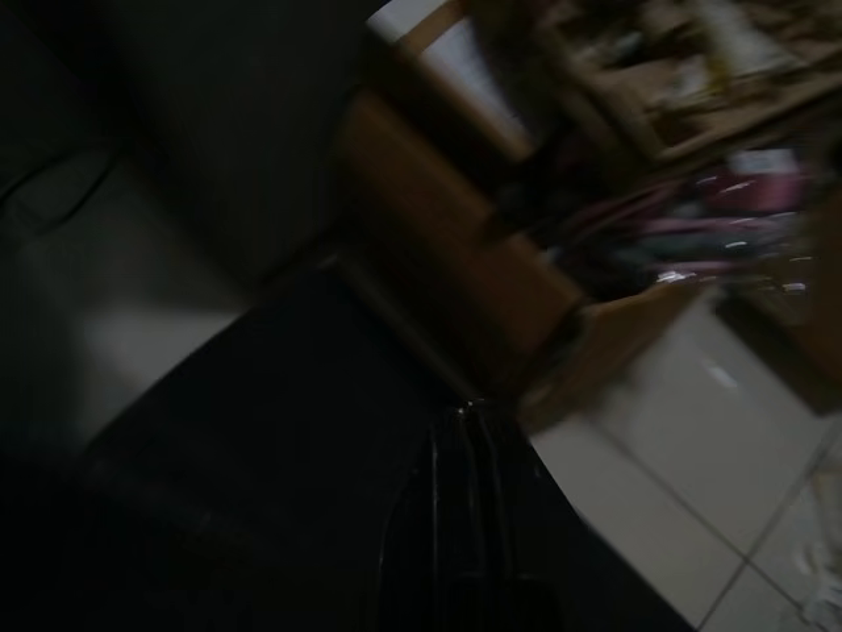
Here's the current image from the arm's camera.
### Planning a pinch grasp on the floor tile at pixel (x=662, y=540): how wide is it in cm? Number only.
10.6

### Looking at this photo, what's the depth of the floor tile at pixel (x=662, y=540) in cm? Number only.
70.1

